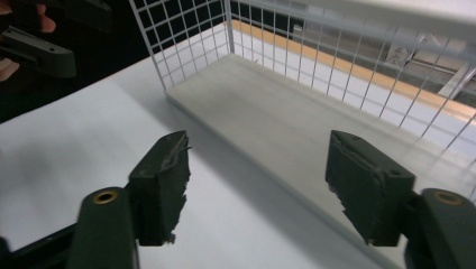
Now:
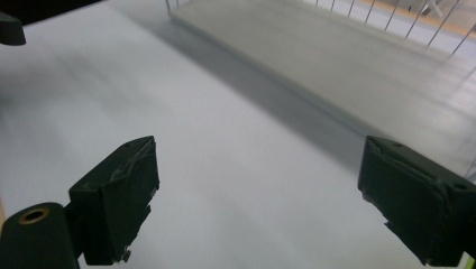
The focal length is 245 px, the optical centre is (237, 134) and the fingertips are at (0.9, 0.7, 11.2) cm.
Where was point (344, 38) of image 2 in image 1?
[306, 113]
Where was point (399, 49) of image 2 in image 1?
[352, 121]
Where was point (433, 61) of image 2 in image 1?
[382, 135]
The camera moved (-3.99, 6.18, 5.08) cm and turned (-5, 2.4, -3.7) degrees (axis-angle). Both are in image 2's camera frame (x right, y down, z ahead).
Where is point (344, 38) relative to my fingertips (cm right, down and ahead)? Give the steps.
In image 1: (306, 113)
Lens distortion: small
Without the rotation = (306, 113) rotated by (5, -2.4, 3.7) degrees = (298, 96)
Parallax in y = 96 - 38 = 58 px
Pixels from centre = 96 - 134 = -38 px
Depth = (focal length * move down - pixels from centre * move ahead) / parallax = (245 * 6.18 - (-38) * 5.08) / 58 = (1514.1 - (-193.04)) / 58 = 1707.14 / 58 = 29.4 cm
Right of the camera ~ 12.9 cm
Down from the camera ~ -11.6 cm
Offset = (right, down, depth) - fingertips = (12.9, -11.6, 29.4) - (0.9, 0.7, 11.2) = (12.0, -12.3, 18.2) cm
Between the fingers? no
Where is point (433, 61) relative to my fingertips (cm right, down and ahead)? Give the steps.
In image 1: (382, 135)
Lens distortion: small
Without the rotation = (382, 135) rotated by (5, -2.4, 3.7) degrees = (369, 123)
Parallax in x = 369 - 433 = -64 px
Pixels from centre = 369 - 237 = 132 px
Depth = (focal length * move right - pixels from centre * move ahead) / parallax = (245 * (-3.99) - 132 * 5.08) / (-64) = (-977.55 - 670.56) / (-64) = -1648.11 / (-64) = 25.8 cm
Right of the camera ~ 20.9 cm
Down from the camera ~ -7.8 cm
Offset = (right, down, depth) - fingertips = (20.9, -7.8, 25.8) - (0.9, 0.7, 11.2) = (20.0, -8.5, 14.6) cm
Between the fingers? no
